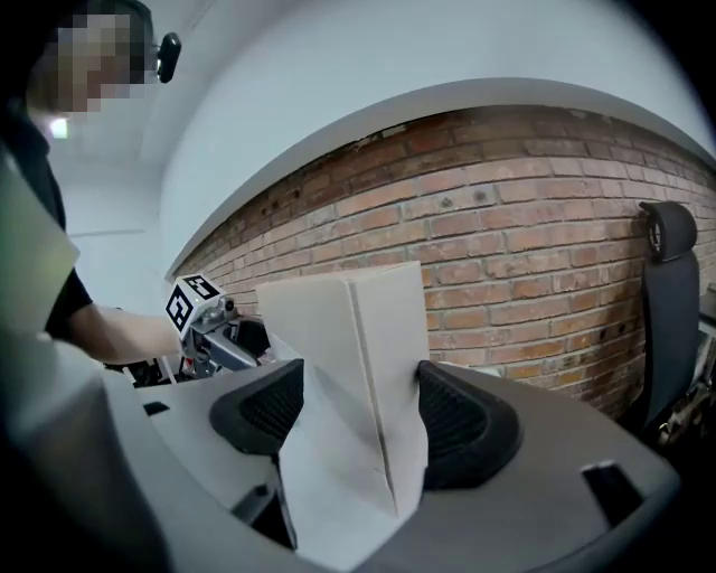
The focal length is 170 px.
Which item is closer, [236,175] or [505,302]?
[505,302]

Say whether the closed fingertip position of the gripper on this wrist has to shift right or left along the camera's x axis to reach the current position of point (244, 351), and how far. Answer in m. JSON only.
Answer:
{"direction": "left", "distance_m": 0.144}

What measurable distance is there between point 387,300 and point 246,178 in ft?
2.061

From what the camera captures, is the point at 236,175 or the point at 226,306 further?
the point at 236,175

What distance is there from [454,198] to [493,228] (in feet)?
0.387

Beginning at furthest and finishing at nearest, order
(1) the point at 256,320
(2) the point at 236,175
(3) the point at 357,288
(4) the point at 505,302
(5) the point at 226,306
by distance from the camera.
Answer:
(2) the point at 236,175 > (4) the point at 505,302 > (1) the point at 256,320 > (5) the point at 226,306 > (3) the point at 357,288

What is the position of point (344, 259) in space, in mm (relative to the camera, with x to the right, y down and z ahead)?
(-50, -65, 499)

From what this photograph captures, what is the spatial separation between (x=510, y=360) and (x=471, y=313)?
7.31 inches

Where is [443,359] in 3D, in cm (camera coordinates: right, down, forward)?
(22.9, 21.9, 41.8)

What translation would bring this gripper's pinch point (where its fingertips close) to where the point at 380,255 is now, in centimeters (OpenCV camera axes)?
(6.1, -12.1, 34.4)

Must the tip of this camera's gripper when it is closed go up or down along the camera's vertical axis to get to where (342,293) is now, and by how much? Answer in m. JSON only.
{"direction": "up", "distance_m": 0.048}

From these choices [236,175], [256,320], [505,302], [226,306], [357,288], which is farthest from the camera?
[236,175]

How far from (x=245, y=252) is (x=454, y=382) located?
2.897 feet

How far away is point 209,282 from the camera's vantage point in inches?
9.34

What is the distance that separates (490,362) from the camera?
365 millimetres

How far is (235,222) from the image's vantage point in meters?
0.712

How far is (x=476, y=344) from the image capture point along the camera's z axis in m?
0.378

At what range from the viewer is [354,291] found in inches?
2.39

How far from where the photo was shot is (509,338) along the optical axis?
0.340 m

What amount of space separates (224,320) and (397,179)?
1.602ft

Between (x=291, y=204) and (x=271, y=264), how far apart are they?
0.250m

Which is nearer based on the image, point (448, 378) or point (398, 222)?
point (448, 378)

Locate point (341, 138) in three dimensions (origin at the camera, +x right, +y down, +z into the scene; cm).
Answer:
(-5.0, -37.5, 36.7)

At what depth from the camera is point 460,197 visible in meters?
0.350

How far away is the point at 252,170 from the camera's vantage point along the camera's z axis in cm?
42.3

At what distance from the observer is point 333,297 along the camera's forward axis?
0.067 meters

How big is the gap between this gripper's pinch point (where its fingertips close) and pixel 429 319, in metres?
0.370
